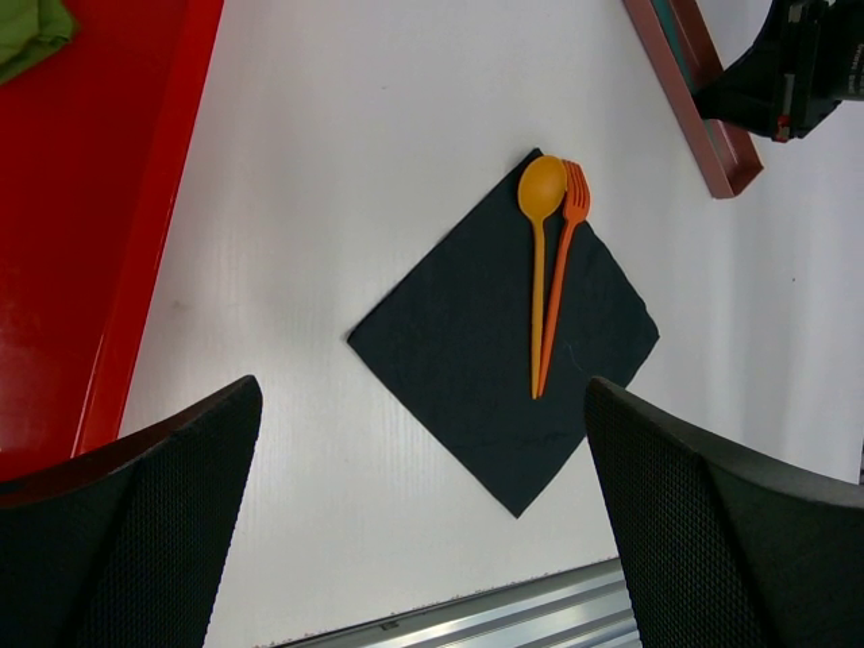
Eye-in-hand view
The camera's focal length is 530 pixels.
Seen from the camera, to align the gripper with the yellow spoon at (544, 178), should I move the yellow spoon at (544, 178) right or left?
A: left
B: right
A
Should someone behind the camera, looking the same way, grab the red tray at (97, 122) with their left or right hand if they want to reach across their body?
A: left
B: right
B
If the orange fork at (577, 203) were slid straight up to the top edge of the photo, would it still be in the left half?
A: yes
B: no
B
